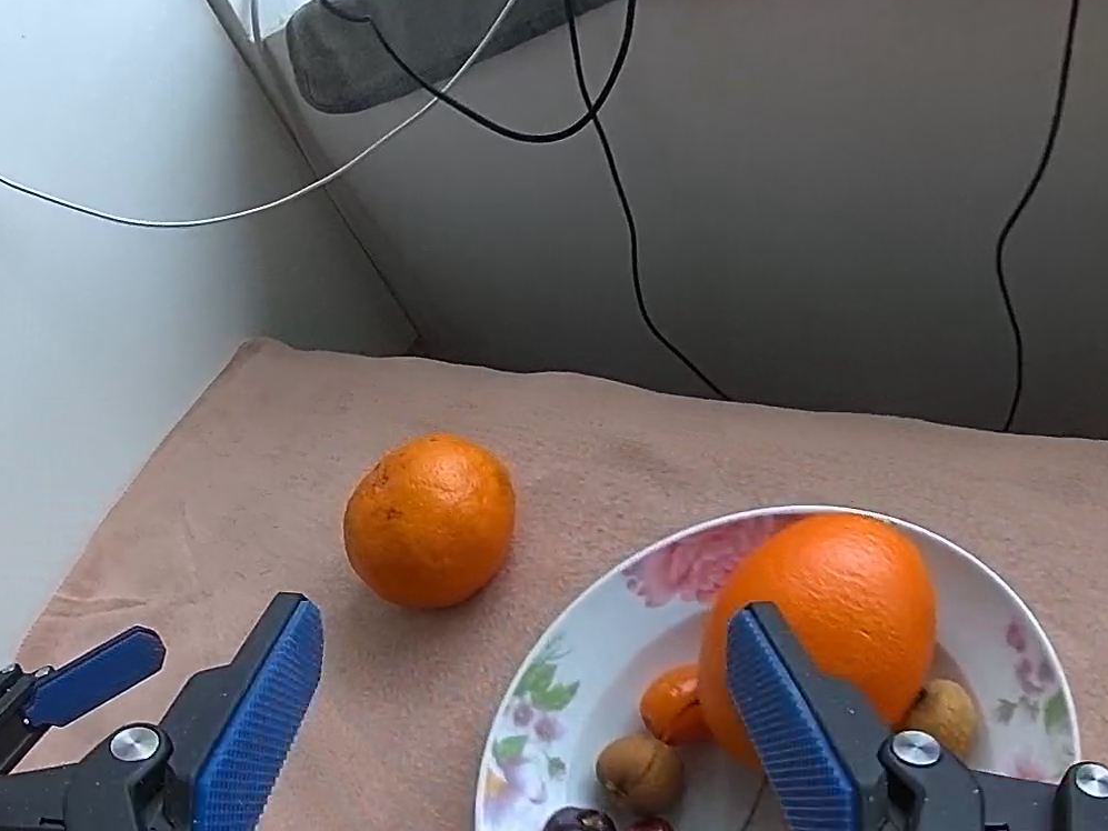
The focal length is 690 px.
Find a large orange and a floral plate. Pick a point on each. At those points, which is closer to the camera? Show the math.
Large orange: pixel (430, 518), depth ≈ 24.6 cm
Floral plate: pixel (615, 623), depth ≈ 21.8 cm
Compare the depths: 21.8 < 24.6
Closer to the camera: floral plate
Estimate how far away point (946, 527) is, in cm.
21.1
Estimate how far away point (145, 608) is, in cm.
35.2
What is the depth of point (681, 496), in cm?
26.9
